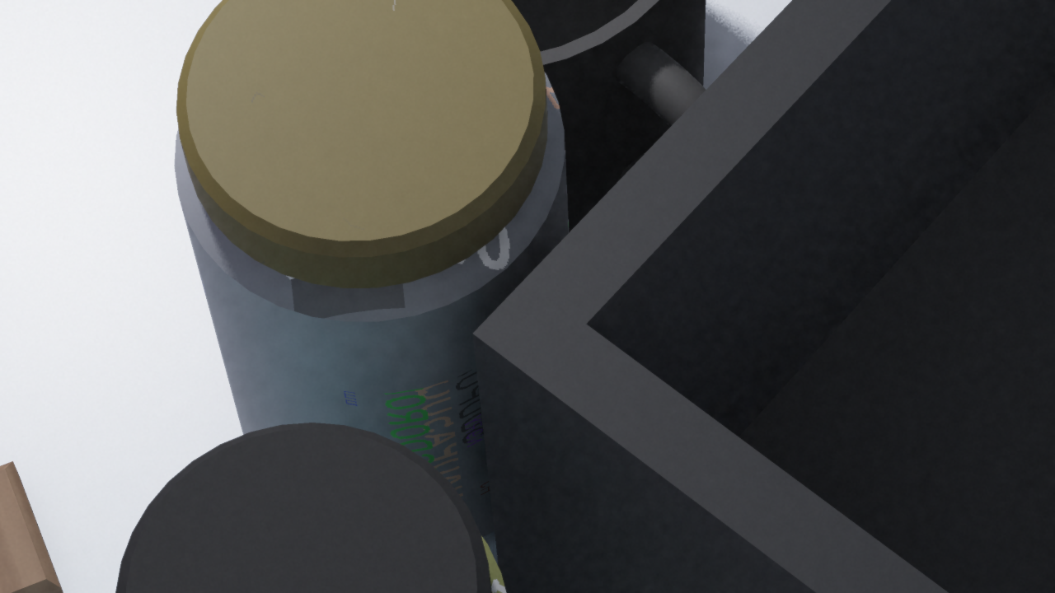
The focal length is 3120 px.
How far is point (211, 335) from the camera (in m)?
0.651
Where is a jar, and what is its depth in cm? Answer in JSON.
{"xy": [368, 208], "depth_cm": 51.8}
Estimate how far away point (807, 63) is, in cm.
53.6
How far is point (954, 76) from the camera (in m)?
0.602
